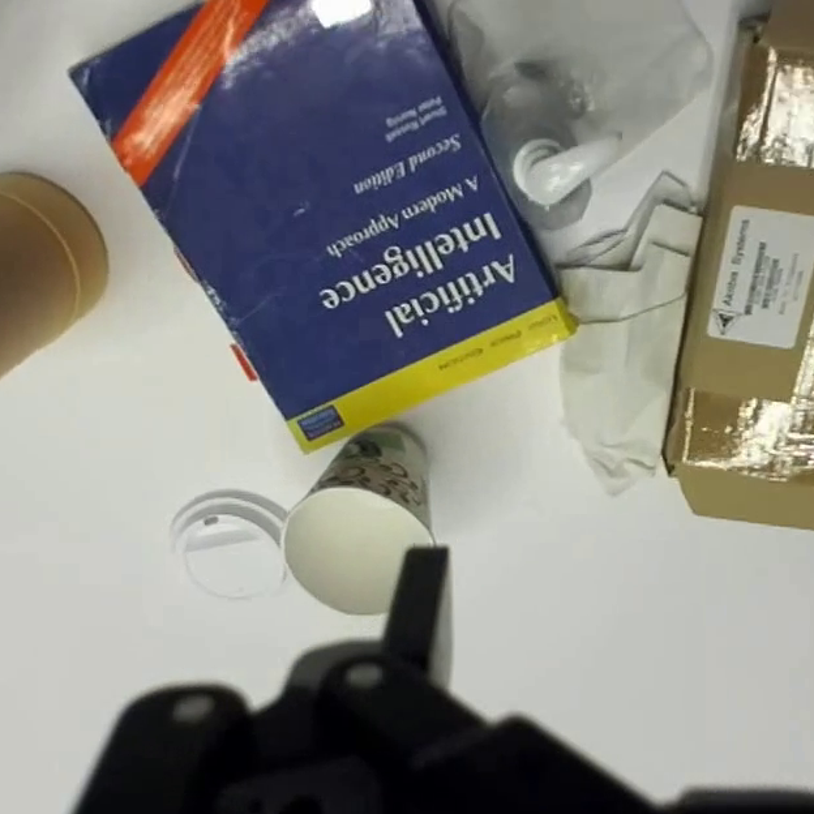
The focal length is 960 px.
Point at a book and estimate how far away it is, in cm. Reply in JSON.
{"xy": [322, 214], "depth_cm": 52.8}
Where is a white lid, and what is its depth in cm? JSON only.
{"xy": [230, 549], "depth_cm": 66.0}
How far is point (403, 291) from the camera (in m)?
0.547
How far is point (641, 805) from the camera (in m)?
0.087
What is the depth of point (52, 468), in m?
0.647
